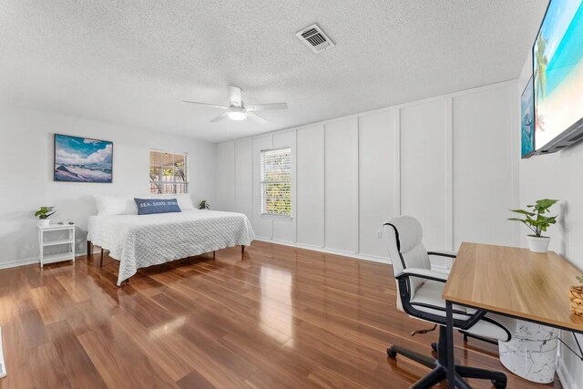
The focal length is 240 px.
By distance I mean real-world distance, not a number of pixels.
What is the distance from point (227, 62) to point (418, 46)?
1847 mm

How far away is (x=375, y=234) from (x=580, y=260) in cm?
277

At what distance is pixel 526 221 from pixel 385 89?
2278 mm

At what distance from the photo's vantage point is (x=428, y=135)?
3.55 meters

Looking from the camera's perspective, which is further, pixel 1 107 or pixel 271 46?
pixel 1 107

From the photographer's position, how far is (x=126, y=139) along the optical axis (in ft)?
16.2

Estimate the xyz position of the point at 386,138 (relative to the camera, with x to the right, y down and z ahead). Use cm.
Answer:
(154, -91, 393)

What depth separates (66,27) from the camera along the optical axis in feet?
6.45

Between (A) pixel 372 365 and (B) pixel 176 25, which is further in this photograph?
(B) pixel 176 25

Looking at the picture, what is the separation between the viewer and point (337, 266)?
3.75 meters

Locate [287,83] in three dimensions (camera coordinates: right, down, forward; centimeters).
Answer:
(-5, -137, 299)

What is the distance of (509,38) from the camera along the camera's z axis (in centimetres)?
213

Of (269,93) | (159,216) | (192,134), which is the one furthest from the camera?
(192,134)

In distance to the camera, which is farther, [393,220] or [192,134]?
[192,134]

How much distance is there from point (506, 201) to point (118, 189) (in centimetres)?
641

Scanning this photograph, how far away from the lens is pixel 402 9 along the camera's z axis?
180 cm

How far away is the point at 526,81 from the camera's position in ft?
8.32

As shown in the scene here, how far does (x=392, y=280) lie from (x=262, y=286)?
1.67m

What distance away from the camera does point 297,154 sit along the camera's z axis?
507 centimetres

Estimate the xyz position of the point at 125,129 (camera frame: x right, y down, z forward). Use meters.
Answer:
(-3.37, -1.31, 4.93)

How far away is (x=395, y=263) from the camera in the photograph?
1.46m

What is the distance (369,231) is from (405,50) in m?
2.71

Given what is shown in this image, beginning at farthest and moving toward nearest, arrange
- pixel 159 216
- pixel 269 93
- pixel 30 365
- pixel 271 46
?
pixel 159 216 → pixel 269 93 → pixel 271 46 → pixel 30 365
